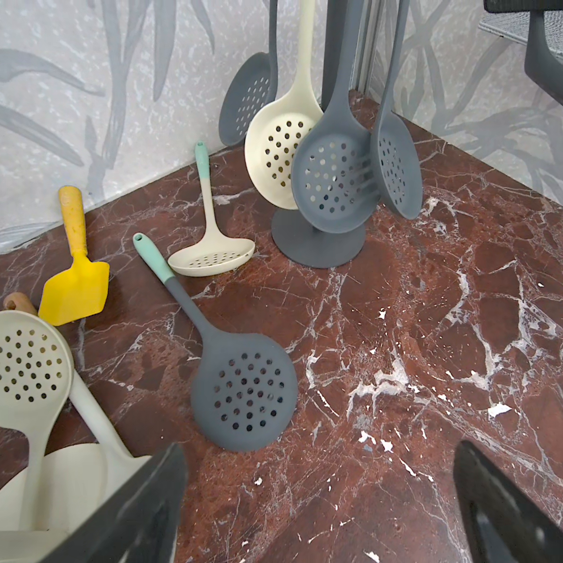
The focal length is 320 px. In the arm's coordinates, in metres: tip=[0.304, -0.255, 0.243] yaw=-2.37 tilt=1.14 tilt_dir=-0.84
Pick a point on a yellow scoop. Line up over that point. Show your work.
Yellow scoop: pixel (75, 292)
Spot straight below the gripper: (299, 517)
Gap right in the image: about -0.266 m
Gap up in the image: about 0.196 m
Image right, in the arm's axes = (cos(yaw), sin(yaw)) = (cos(-2.37), sin(-2.37)) = (-0.717, -0.697)
Image up, in the arm's axes = (-sin(yaw), cos(yaw)) = (0.697, -0.717)
Move = gap right * image right + gap up * image up = -0.266 * (-0.717, -0.697) + 0.196 * (0.697, -0.717) = (0.327, 0.045) m
Target = tip + move = (0.304, -0.255) + (0.327, 0.045) = (0.631, -0.210) m
Distance to move = sqrt(0.327^2 + 0.045^2) = 0.330 m
Lined up before the move (within 0.02 m)? 0.330 >= 0.02, so no
